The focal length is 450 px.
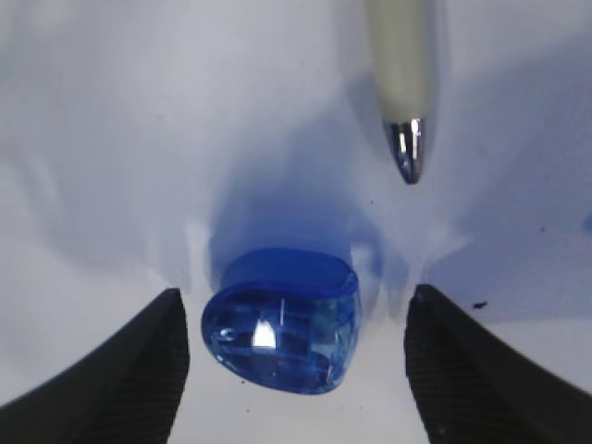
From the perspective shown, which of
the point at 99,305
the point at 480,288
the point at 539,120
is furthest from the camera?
the point at 99,305

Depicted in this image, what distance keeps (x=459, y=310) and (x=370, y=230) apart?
30 mm

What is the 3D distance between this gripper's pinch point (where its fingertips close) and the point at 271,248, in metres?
0.015

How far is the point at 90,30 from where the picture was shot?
0.109 metres

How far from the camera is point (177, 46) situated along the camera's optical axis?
10.7cm

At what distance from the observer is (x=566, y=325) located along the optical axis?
0.397ft

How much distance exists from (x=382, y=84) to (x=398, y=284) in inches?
2.22

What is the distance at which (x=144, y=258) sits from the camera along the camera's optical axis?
0.136 metres

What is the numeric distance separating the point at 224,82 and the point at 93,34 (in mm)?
33

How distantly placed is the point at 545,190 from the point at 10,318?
17.1cm

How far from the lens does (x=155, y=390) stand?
3.77 inches

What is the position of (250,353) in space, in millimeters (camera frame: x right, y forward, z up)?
(-12, 117, -38)

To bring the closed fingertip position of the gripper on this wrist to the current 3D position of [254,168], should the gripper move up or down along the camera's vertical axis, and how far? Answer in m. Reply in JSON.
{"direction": "up", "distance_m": 0.035}

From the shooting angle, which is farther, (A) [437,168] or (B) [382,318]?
(B) [382,318]

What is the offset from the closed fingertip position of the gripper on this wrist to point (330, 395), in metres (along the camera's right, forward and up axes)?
(0.012, 0.026, -0.036)

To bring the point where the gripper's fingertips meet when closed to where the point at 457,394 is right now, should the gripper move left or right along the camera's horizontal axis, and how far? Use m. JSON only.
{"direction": "right", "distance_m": 0.032}

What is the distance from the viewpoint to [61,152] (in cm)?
12.5

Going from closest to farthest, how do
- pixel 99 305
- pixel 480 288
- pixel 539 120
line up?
pixel 539 120
pixel 480 288
pixel 99 305

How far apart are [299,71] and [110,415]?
7.8cm

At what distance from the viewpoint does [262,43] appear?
10.3cm

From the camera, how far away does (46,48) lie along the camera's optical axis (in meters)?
0.113

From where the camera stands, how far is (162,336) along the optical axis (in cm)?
9.9

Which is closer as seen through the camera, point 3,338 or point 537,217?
point 537,217

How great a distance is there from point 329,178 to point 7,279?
0.373 feet

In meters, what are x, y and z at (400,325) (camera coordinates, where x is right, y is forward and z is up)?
(0.030, 0.130, -0.035)

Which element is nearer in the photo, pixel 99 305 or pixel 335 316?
pixel 335 316

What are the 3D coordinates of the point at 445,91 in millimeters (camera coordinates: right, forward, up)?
(33, 101, 25)
